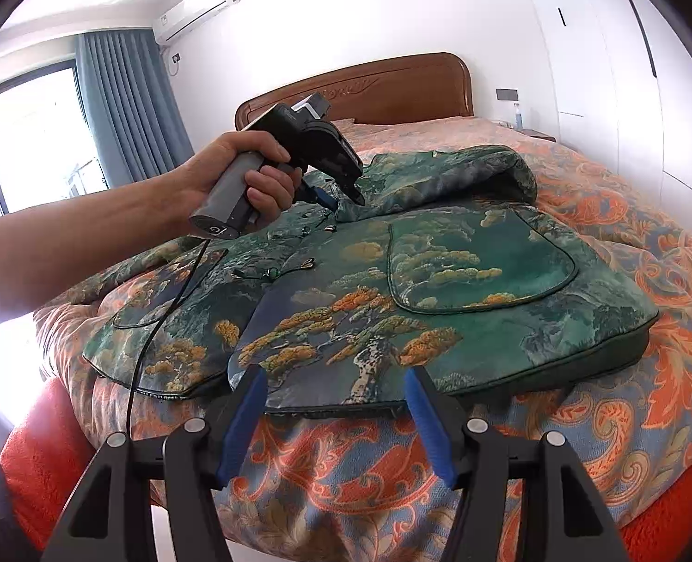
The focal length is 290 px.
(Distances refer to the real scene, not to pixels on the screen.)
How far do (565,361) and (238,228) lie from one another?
0.752 feet

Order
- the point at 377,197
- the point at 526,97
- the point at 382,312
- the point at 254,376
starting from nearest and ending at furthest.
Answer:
1. the point at 254,376
2. the point at 382,312
3. the point at 377,197
4. the point at 526,97

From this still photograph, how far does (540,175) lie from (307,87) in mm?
1900

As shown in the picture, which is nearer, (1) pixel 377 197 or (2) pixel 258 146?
(2) pixel 258 146

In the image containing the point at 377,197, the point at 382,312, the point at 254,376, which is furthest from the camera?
the point at 377,197

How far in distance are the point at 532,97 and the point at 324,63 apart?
5.119ft

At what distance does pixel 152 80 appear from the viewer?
1601 mm

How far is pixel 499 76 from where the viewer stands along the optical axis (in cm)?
143.2

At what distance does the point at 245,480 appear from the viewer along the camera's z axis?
0.461 feet

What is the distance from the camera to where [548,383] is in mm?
111

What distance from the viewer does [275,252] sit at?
0.292 meters

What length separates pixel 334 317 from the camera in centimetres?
18.0

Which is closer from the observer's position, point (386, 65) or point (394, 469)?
point (394, 469)

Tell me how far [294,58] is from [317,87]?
346mm

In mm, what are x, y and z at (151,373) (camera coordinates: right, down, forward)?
(-155, 73, 181)

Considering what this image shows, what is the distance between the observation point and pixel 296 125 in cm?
22.4

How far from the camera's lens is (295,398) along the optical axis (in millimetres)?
138

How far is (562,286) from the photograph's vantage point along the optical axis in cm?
13.9

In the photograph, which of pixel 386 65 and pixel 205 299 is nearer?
pixel 205 299

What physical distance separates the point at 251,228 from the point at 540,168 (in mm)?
500

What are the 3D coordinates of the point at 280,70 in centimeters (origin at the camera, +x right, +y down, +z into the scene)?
(-47.9, -162.3, 170.3)

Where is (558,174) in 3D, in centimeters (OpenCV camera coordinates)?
(37.1, -18.9, 36.8)

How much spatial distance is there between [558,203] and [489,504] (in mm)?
394
